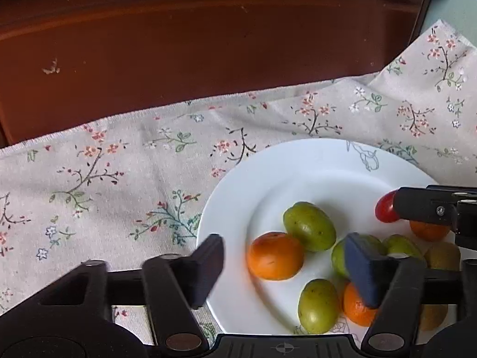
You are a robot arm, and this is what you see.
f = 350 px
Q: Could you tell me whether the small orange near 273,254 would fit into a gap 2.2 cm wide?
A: no
